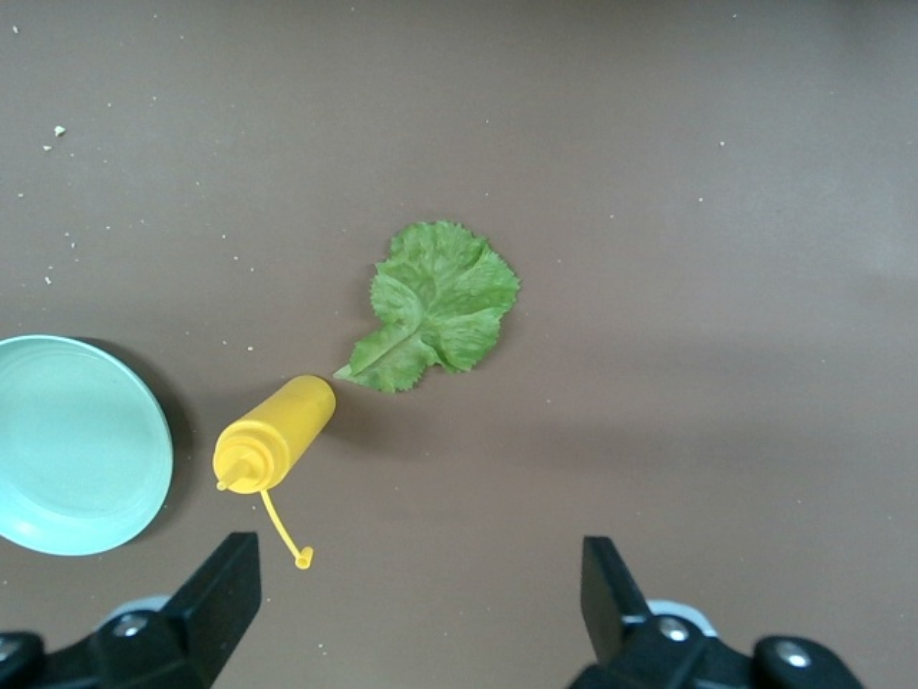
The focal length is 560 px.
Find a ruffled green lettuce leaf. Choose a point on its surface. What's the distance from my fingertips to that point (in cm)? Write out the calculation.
Where the fingertips would meet: at (426, 549), depth ≈ 16.4 cm
Ruffled green lettuce leaf: at (433, 303), depth ≈ 46.1 cm
Forward = object depth − fingertip depth = 46.1 − 16.4 = 29.7 cm
Right of the fingertips ≈ -1.3 cm
Down from the fingertips ≈ -9.5 cm
Straight-line distance = √(forward² + right² + down²) = √(29.7² + (-1.3)² + (-9.5)²) = 31.2 cm
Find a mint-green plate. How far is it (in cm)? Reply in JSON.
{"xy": [72, 444], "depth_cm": 49.3}
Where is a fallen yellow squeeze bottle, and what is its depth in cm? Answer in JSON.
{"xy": [274, 434], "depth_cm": 34.9}
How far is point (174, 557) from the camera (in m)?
0.516
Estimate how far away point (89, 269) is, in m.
0.467
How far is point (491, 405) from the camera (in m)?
0.484
